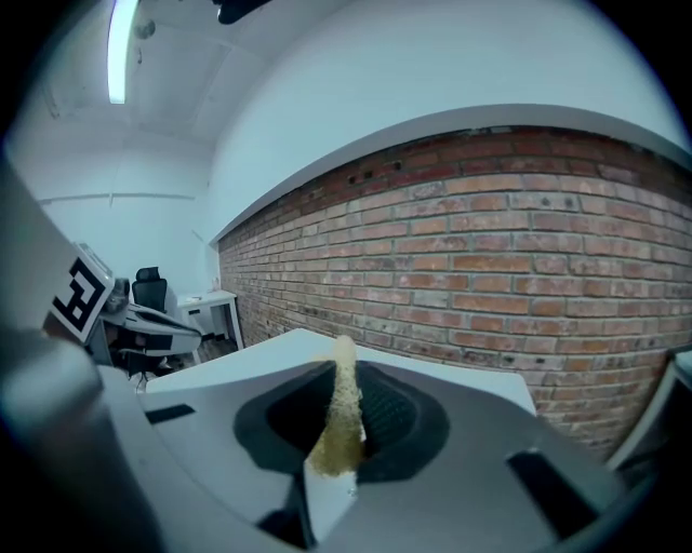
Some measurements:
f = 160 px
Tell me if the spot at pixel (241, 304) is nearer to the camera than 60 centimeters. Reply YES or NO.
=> NO.
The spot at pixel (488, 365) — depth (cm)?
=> 38.0
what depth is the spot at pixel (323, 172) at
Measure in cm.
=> 61.4
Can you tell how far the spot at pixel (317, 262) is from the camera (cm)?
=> 76.3
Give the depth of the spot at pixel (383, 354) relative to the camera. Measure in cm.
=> 47.3
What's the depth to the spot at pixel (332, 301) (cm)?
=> 73.0
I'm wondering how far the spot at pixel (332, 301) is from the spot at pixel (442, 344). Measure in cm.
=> 47.0
